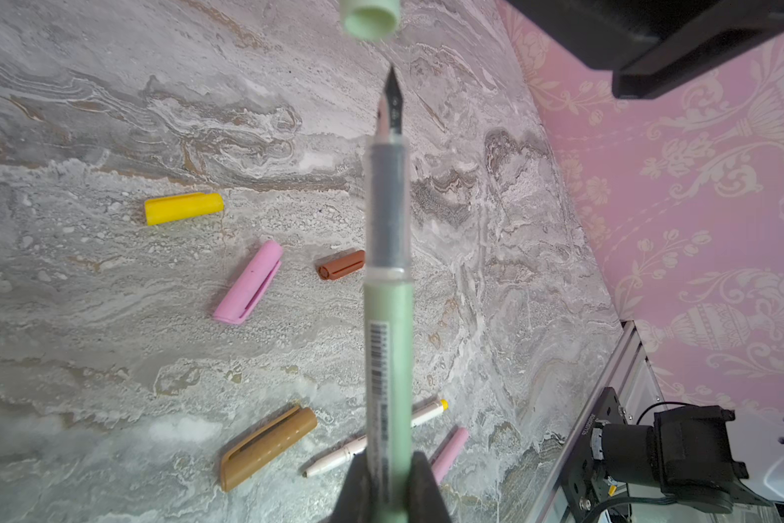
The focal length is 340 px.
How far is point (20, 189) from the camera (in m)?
0.161
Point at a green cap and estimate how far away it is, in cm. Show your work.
Pixel: (369, 9)
Opposite edges: (340, 12), (400, 12)
Apparent span = 400 − 340 = 60 px
Physical span ≈ 1.2 cm
Distance = focal length × physical span / apparent span = 340 × 1.2 / 60 = 6.8 cm
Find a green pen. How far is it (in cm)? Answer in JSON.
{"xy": [386, 347], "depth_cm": 7.7}
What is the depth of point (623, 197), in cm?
60.6
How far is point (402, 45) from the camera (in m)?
0.391
